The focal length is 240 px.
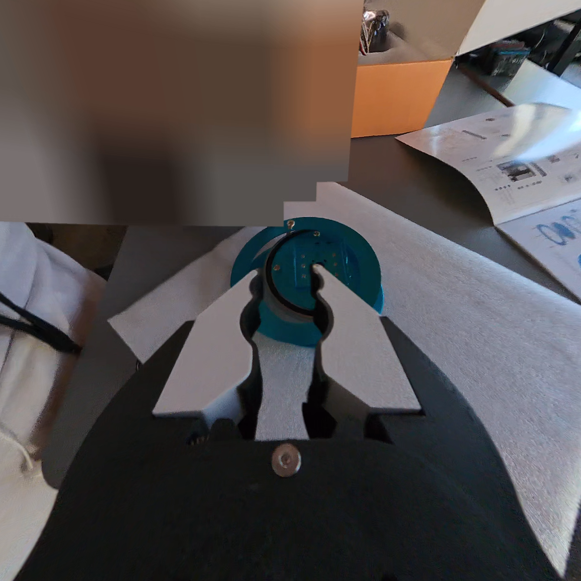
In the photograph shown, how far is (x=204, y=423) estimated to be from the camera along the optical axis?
0.208ft

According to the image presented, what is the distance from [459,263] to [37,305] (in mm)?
370

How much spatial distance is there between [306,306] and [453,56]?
38.9 cm

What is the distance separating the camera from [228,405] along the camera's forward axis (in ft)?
0.219

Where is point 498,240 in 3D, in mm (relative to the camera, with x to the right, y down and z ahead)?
(218, -52, 255)

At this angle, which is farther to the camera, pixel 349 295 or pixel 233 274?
pixel 233 274

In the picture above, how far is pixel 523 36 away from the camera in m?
1.252

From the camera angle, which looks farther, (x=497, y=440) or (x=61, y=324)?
(x=61, y=324)

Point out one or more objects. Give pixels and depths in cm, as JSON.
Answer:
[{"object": "open printed booklet", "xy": [502, 175], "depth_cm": 28.7}, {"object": "foam sheet", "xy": [455, 330], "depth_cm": 19.7}, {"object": "orange box", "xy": [398, 97], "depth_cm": 33.3}, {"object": "assembly", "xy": [351, 252], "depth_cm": 20.9}]

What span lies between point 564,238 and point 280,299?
304 mm

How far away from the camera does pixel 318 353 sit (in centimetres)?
7.9

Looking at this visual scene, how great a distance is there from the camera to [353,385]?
69 millimetres

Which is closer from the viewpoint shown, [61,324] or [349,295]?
[349,295]

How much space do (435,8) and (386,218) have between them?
0.350 metres

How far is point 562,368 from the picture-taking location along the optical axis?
0.593 feet

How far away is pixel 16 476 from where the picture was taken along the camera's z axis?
0.495 ft

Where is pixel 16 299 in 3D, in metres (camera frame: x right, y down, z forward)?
(-0.210, 0.007, 0.187)

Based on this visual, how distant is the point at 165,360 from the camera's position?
0.077m
